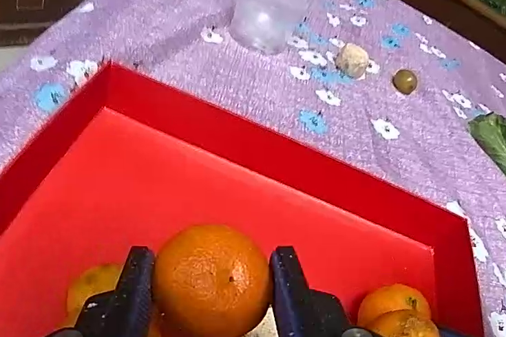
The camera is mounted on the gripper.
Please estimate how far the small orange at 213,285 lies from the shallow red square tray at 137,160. 12.9 cm
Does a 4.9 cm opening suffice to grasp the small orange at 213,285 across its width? yes
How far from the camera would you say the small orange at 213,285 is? 10.2 cm
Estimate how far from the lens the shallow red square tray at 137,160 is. 22.2 cm
